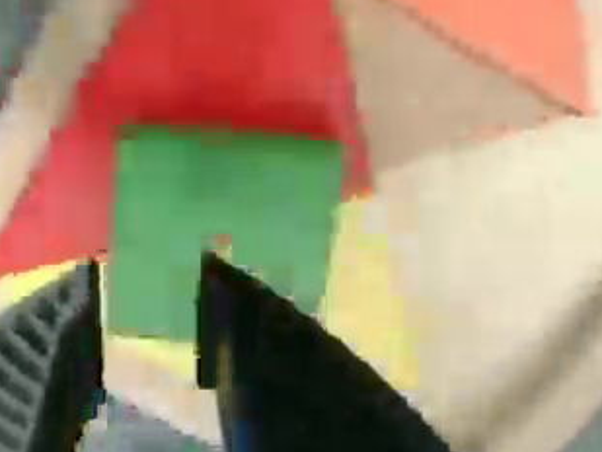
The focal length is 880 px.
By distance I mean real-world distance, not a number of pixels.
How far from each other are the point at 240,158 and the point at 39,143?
3.4 centimetres

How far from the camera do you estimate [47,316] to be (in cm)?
11.4

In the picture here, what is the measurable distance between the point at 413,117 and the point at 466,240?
0.090ft

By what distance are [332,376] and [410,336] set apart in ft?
0.22

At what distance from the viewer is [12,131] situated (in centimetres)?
14.0

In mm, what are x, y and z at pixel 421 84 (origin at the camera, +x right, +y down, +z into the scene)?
(20, -23, 147)

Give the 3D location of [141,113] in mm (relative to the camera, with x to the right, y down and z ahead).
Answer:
(-26, -18, 141)

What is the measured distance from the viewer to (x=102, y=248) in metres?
0.15

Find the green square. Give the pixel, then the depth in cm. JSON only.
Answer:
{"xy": [228, 205], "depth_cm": 13.9}

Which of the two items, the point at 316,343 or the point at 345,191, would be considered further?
the point at 345,191

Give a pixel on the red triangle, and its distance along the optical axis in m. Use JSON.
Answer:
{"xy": [232, 28], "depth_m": 0.137}

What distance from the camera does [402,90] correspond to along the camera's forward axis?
14.7 centimetres

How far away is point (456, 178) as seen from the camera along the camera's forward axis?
0.16 m

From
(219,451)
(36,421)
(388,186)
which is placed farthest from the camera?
(219,451)

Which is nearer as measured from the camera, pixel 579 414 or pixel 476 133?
pixel 476 133

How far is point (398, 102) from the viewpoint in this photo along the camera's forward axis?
0.15 m

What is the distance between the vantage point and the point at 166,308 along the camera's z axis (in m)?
0.14

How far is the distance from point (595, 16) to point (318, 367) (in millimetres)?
81

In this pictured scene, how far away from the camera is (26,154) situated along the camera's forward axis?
142 millimetres
